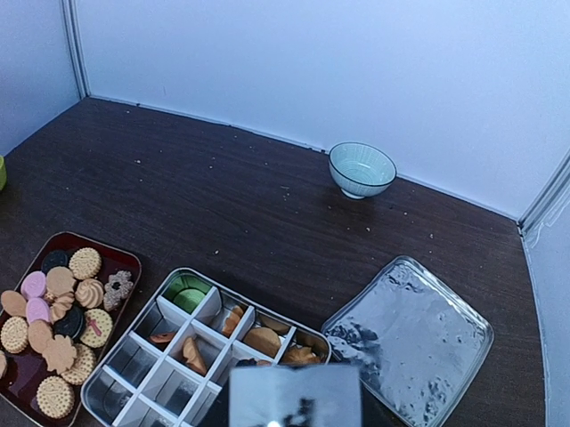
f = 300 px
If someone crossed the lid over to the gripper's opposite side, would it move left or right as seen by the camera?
Left
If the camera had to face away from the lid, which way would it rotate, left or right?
Left
